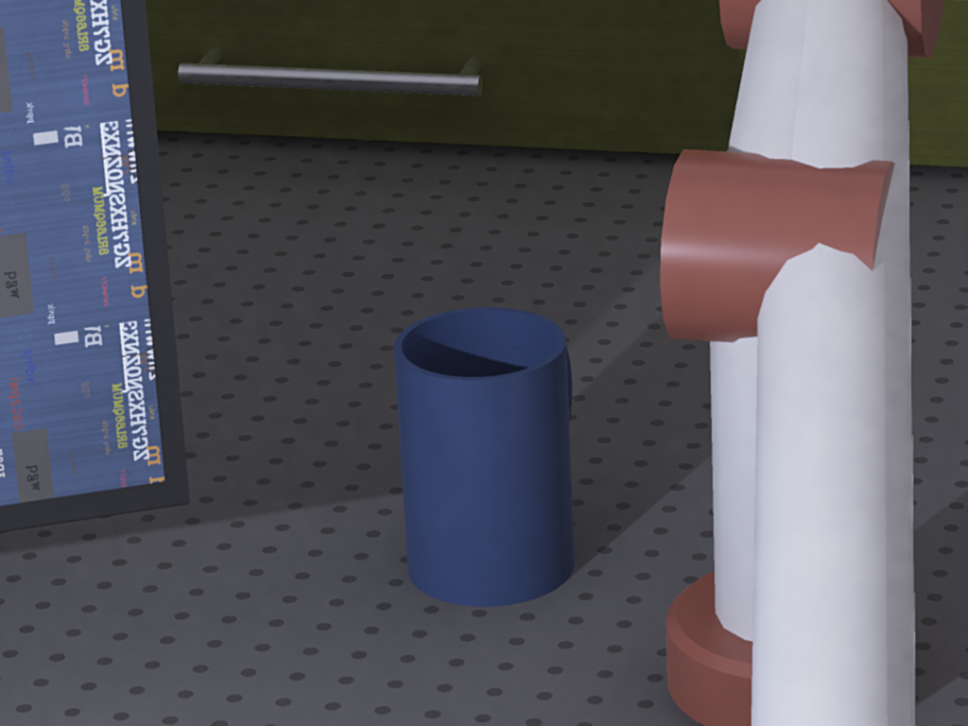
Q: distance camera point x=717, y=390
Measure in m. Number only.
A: 1.37
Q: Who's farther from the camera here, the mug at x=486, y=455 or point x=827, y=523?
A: mug at x=486, y=455
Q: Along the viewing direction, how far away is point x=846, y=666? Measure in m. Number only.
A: 1.22
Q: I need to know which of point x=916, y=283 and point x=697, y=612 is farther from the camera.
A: point x=916, y=283
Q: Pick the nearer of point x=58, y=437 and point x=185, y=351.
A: point x=58, y=437
